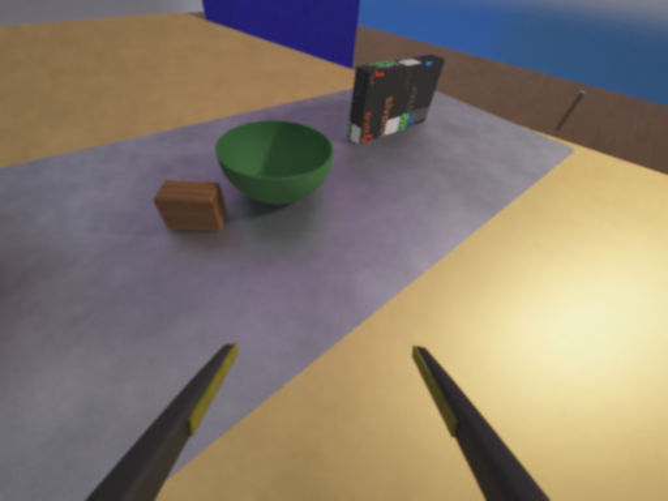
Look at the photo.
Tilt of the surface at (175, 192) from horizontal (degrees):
2
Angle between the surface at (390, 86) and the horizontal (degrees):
90
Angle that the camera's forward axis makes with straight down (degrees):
42
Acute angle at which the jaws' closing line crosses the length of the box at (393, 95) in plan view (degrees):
40
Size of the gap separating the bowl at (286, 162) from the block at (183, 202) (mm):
7
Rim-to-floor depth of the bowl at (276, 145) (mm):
35
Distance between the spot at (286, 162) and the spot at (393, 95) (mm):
138
